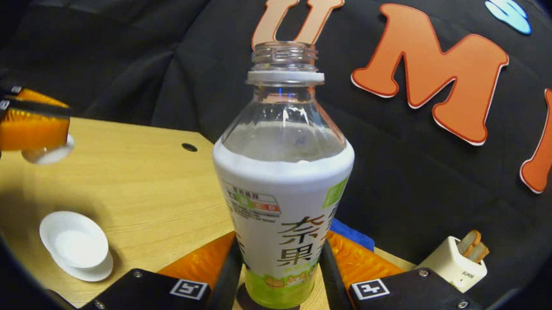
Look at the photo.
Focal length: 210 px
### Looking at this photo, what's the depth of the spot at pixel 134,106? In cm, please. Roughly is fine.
About 71cm.

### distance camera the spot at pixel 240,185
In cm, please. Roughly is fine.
Looks like 7cm.

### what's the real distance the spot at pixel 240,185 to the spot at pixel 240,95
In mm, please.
Somewhere around 599mm.

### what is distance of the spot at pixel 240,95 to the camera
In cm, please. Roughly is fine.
62cm, roughly.

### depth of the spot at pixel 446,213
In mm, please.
The spot at pixel 446,213 sits about 358mm away.

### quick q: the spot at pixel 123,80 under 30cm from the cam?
No

